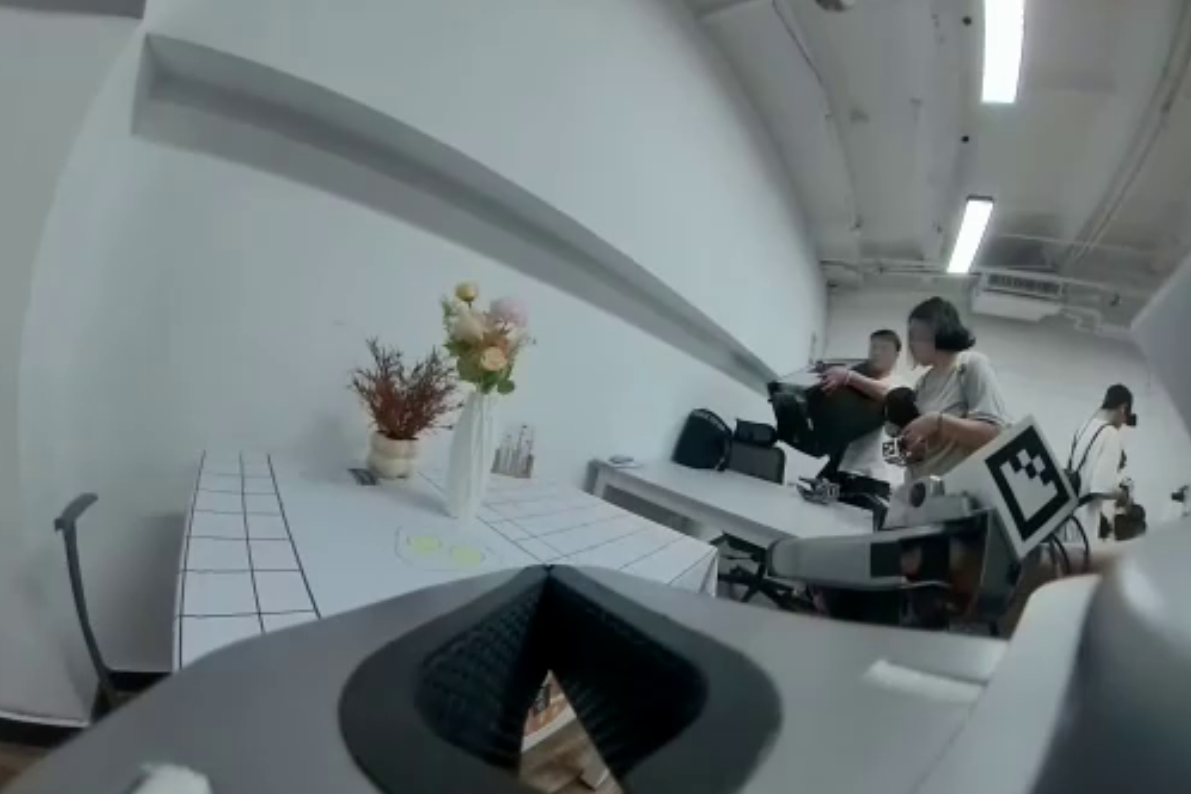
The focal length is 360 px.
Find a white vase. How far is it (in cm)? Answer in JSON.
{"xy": [474, 429], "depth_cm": 55.4}
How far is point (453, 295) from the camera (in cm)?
93.1
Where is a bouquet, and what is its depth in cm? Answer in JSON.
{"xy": [486, 340], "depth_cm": 51.6}
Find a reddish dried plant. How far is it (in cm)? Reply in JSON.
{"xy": [405, 400], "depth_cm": 66.8}
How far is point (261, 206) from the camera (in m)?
0.592
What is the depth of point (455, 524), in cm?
54.4
